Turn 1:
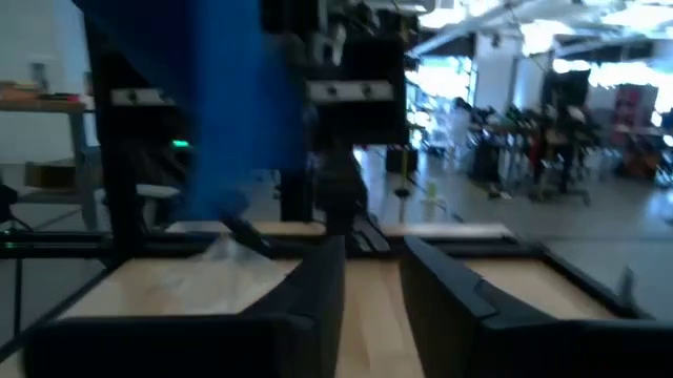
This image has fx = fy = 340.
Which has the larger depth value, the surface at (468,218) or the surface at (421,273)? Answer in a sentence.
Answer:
Between the surface at (468,218) and the surface at (421,273), the object deeper in the scene is the surface at (468,218).
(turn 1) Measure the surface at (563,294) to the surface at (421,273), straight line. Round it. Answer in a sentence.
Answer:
The straight-line distance between the surface at (563,294) and the surface at (421,273) is 0.5 m.
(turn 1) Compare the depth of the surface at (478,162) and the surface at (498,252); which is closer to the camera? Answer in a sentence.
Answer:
Of the surface at (478,162) and the surface at (498,252), the lower depth value goes to the surface at (498,252).
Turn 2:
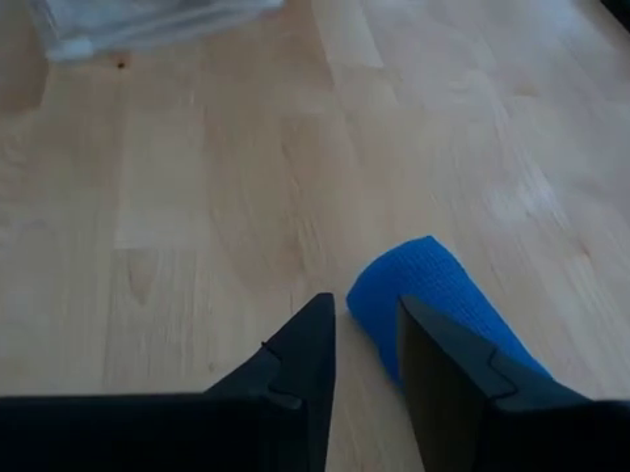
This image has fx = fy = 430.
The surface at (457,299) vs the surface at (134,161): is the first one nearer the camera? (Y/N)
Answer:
Y
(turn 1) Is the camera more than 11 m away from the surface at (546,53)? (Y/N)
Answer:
N
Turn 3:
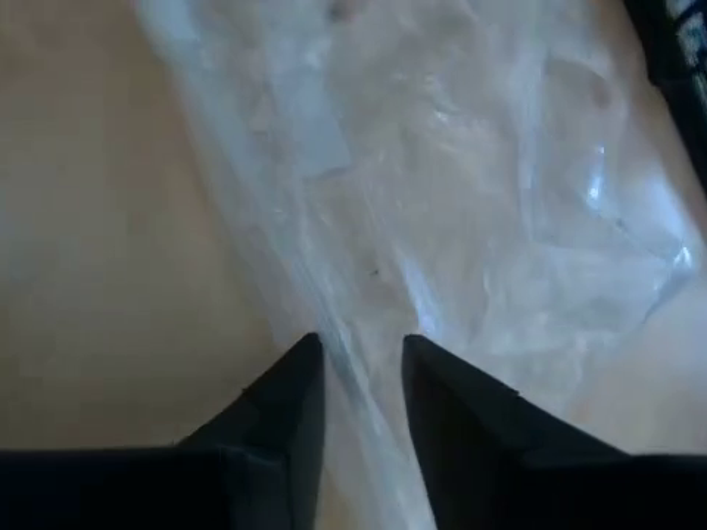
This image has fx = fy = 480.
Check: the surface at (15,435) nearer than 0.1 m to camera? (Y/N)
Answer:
Y
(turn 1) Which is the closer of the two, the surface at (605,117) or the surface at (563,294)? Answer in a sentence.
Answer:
Comparing how far the surface at (605,117) and the surface at (563,294) are from the camera, the nearer is the surface at (563,294).
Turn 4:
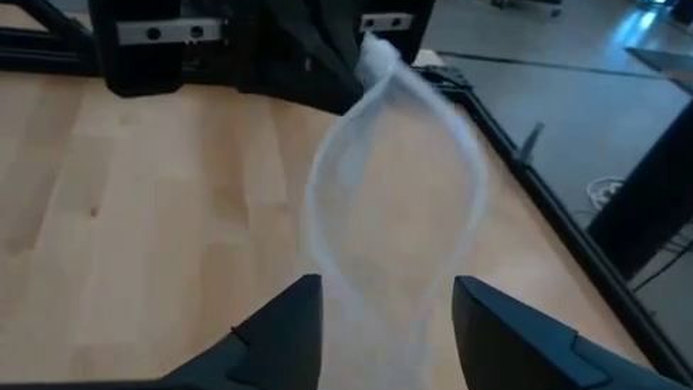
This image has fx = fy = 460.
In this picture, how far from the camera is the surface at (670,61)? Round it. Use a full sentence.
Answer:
The camera's distance to the surface at (670,61) comes out to 3.9 m.
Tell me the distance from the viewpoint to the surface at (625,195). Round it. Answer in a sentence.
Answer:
The distance from the camera to the surface at (625,195) is 1.0 m.
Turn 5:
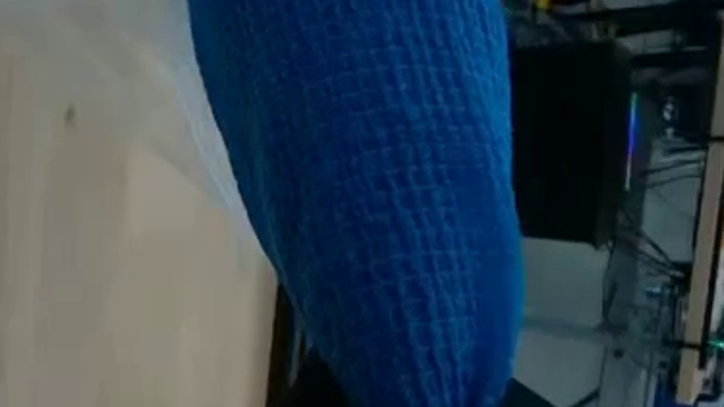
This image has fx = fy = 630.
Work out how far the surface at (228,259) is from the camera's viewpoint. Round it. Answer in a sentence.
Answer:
Measured from the camera, the surface at (228,259) is 0.4 m away.
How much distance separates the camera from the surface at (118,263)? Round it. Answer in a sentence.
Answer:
From the viewpoint of this photo, the surface at (118,263) is 0.3 m away.
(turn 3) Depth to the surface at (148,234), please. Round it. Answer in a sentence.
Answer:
Looking through the camera, the surface at (148,234) is about 0.1 m away.
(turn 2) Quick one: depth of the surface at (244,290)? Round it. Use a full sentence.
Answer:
The camera's distance to the surface at (244,290) comes out to 0.2 m.
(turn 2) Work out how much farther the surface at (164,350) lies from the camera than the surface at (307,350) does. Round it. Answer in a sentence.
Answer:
The range offset of the surface at (164,350) beyond the surface at (307,350) is 0.1 m.
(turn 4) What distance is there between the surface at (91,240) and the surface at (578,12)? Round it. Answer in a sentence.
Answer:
The surface at (91,240) and the surface at (578,12) are 5.1 m apart.
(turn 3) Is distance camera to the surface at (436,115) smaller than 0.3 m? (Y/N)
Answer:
Y
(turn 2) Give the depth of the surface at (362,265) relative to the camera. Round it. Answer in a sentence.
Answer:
The distance between the lens and the surface at (362,265) is 0.2 m.
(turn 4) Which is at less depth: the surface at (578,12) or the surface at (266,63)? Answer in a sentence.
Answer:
Comparing the surface at (578,12) and the surface at (266,63), the smaller distance from the camera belongs to the surface at (266,63).
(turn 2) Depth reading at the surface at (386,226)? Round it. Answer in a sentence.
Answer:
Judging by eye, the surface at (386,226) is 0.2 m from the camera.
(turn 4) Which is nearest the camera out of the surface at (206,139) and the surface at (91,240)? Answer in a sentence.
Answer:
Comparing the surface at (206,139) and the surface at (91,240), the smaller distance from the camera belongs to the surface at (91,240).
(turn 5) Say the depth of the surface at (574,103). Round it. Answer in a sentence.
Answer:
The estimated depth of the surface at (574,103) from the camera is 2.0 m.
